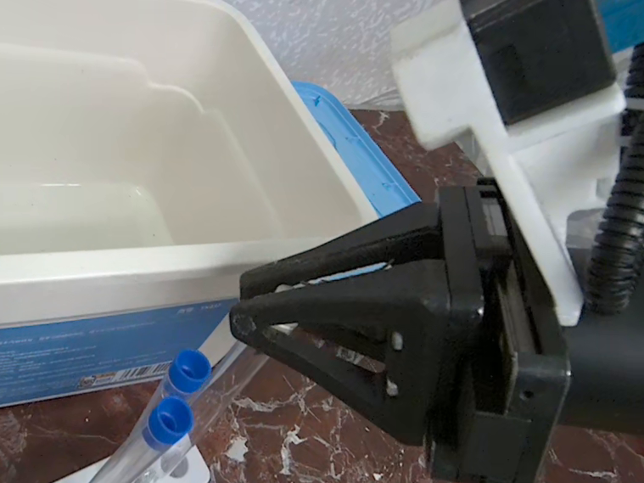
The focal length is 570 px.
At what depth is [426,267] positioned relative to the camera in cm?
20.9

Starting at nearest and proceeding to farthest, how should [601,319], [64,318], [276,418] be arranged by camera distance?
[601,319], [64,318], [276,418]

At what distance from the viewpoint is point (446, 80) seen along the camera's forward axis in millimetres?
172

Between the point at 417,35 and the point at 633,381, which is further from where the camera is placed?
the point at 633,381

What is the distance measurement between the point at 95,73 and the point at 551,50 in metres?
0.339

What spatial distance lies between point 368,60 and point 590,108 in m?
0.714

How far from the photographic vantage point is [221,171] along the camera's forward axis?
1.462 ft

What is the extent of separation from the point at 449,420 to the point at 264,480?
9.30 inches

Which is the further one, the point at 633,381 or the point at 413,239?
the point at 413,239

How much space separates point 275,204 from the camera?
1.339 feet

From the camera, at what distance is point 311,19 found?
2.415 ft

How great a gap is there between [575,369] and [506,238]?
44mm

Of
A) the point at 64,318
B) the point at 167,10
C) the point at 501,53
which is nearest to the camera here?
the point at 501,53

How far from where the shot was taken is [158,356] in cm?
35.9

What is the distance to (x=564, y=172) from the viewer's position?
0.629ft

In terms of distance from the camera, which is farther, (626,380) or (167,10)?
(167,10)

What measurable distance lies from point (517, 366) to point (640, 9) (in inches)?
3.46

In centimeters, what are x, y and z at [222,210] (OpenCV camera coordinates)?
(-7.8, -2.3, 44.6)

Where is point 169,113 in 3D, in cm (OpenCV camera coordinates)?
(-12.7, -10.1, 47.0)

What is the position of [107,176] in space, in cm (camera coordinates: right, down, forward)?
(-19.0, -5.5, 48.5)

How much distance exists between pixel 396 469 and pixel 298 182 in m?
0.238

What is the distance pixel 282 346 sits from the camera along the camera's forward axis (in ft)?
0.757

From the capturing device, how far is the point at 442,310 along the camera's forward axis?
0.640ft
